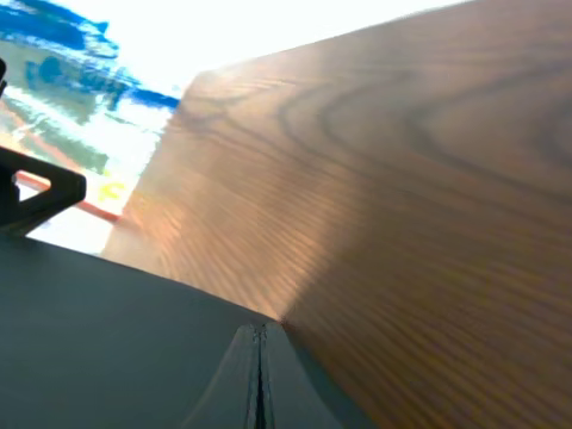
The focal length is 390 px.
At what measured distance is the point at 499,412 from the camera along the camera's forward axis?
0.570 ft

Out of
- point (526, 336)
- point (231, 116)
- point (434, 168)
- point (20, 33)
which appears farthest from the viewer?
point (20, 33)

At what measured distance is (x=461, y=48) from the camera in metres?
0.28

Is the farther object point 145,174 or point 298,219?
point 145,174

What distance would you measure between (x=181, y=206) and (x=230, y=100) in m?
0.19

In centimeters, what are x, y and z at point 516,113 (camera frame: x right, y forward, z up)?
(12.9, 22.6, 5.6)

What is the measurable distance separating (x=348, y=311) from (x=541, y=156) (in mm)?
139

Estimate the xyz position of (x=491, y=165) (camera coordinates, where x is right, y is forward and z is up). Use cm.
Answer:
(11.4, 22.4, 2.8)

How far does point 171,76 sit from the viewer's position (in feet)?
2.96

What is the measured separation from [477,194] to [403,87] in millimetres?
122

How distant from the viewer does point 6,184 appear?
8.41 inches

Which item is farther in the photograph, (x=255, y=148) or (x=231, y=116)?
(x=231, y=116)

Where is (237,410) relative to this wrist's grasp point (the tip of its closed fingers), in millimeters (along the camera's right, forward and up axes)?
(1, -38, 5)

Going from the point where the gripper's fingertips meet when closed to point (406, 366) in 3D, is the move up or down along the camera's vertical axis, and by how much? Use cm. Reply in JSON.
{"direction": "down", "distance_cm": 4.7}

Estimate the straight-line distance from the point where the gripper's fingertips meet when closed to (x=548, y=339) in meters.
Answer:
0.14

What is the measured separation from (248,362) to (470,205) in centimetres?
19.0

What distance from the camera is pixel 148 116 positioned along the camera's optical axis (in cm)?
90.0

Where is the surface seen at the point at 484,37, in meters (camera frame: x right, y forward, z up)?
(0.131, 0.267, 0.118)

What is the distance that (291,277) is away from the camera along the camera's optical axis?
1.035 ft

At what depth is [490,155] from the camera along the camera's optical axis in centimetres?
22.7

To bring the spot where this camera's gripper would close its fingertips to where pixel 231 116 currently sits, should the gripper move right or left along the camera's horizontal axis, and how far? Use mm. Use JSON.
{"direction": "left", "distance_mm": 74}

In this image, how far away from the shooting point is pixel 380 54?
13.75 inches

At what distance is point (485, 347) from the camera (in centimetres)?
18.8

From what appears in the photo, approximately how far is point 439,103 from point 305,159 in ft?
0.44

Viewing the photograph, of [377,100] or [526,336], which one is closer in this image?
[526,336]

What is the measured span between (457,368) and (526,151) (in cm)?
11.8

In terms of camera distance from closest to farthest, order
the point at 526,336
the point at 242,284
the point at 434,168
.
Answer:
the point at 526,336 < the point at 434,168 < the point at 242,284
